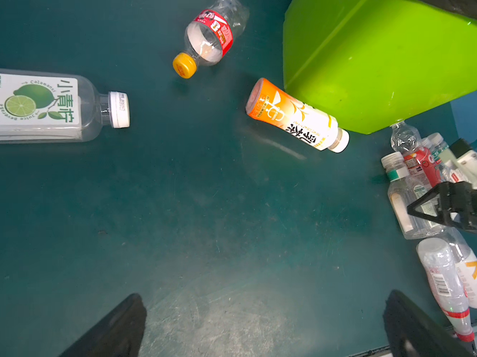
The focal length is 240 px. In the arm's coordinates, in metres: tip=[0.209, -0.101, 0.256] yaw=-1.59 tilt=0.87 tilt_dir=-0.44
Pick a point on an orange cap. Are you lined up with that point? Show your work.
Orange cap: pixel (184, 64)
Spot straight below the gripper: (178, 260)
Error right in the picture ≈ -0.022 m, ignoring height (the point only appears right of the landing spot because of the viewpoint)
Error up in the picture ≈ 0.235 m
Picture right, in the arm's axes = (cos(yaw), sin(yaw)) = (cos(-1.59), sin(-1.59)) = (-0.019, -1.000)
Picture up, in the arm's axes = (-sin(yaw), cos(yaw)) = (1.000, -0.019)
Move = error right · picture right + error up · picture up = -0.022 · (-0.019, -1.000) + 0.235 · (1.000, -0.019) = (0.235, 0.018) m
Target = tip + move = (0.209, -0.101) + (0.235, 0.018) = (0.444, -0.083) m
Distance to move = √(0.235² + 0.018²) = 0.236 m
Lined up (within 0.02 m)? 0.236 ≥ 0.02, so no
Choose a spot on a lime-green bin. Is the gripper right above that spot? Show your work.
Lime-green bin: pixel (382, 55)
Spot straight below the gripper: (178, 260)
Error right in the picture ≈ 0.206 m
Error up in the picture ≈ 0.234 m
Picture right, in the arm's axes = (cos(yaw), sin(yaw)) = (cos(-1.59), sin(-1.59)) = (-0.019, -1.000)
Picture up, in the arm's axes = (-sin(yaw), cos(yaw)) = (1.000, -0.019)
Move = error right · picture right + error up · picture up = 0.206 · (-0.019, -1.000) + 0.234 · (1.000, -0.019) = (0.230, -0.210) m
Target = tip + move = (0.209, -0.101) + (0.230, -0.210) = (0.439, -0.311) m
Distance to move = √(0.230² + (-0.210)²) = 0.311 m
Lined up (within 0.02 m)? 0.311 ≥ 0.02, so no
